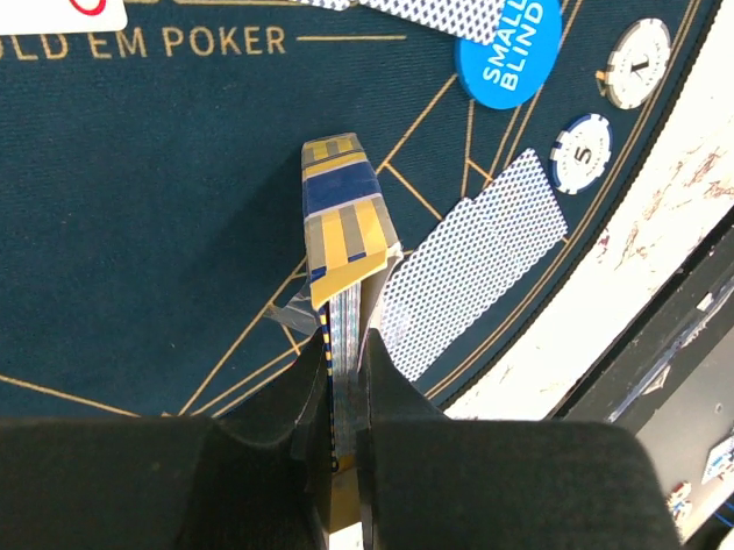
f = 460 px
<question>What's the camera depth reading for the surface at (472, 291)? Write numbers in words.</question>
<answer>Twenty-four centimetres</answer>
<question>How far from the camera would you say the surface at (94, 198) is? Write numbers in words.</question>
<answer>Fifteen centimetres</answer>
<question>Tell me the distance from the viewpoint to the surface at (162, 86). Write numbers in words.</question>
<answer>Fourteen centimetres</answer>
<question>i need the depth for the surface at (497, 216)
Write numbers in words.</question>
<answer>Twenty-three centimetres</answer>
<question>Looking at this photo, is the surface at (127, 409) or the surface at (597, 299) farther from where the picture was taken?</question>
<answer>The surface at (597, 299)</answer>
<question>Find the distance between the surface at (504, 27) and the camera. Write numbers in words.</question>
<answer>Eighteen centimetres</answer>
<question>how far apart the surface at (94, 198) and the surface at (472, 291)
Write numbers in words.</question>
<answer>Eighteen centimetres</answer>
